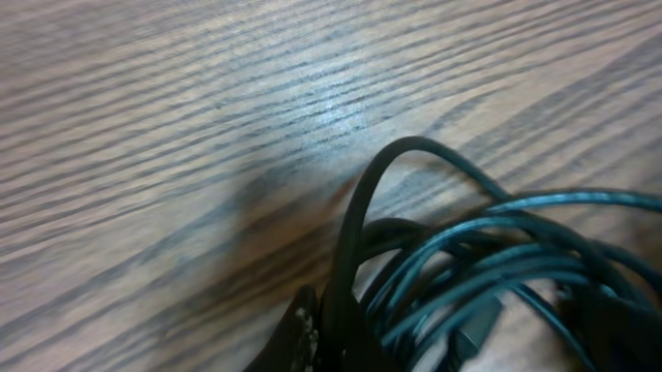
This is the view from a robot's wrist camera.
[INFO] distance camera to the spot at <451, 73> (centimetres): 12.2
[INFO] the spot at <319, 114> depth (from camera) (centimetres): 11.8
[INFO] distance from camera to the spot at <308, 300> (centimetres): 8.2
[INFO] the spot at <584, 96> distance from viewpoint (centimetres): 12.6
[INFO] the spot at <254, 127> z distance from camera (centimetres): 11.6
